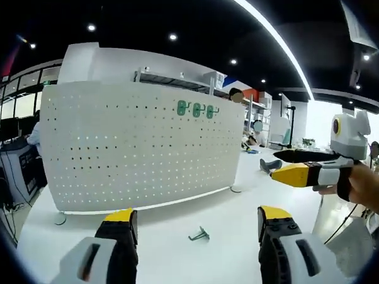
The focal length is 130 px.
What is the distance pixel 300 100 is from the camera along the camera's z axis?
399.0cm

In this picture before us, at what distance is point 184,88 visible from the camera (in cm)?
293.7

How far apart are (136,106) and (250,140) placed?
1.775 meters

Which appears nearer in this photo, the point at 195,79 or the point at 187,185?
the point at 187,185

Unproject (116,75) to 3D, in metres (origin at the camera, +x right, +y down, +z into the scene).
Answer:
(-1.468, -1.350, 2.144)

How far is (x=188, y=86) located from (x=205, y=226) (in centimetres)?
286.9

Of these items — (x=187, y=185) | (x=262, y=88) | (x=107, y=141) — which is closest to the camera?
(x=107, y=141)

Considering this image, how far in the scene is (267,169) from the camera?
74.2 cm

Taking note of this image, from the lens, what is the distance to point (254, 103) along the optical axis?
3535mm

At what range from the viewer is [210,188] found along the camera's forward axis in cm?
50.0

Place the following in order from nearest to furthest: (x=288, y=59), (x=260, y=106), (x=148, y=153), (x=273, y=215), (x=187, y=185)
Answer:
(x=273, y=215)
(x=148, y=153)
(x=187, y=185)
(x=288, y=59)
(x=260, y=106)

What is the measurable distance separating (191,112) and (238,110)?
0.224 m

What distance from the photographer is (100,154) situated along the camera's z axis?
0.931 feet

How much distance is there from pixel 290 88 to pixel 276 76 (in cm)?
106.0

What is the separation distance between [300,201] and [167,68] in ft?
10.383

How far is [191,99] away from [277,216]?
0.369m

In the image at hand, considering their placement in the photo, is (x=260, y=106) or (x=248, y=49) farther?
(x=260, y=106)

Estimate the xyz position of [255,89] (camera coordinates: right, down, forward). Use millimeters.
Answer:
(2529, -2091, 4444)

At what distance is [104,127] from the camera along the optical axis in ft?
0.917

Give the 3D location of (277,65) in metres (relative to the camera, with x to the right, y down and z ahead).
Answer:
(2.370, -2.158, 2.613)

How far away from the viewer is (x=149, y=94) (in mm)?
322

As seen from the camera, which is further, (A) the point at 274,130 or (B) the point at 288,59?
(A) the point at 274,130

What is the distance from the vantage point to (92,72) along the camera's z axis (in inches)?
71.93
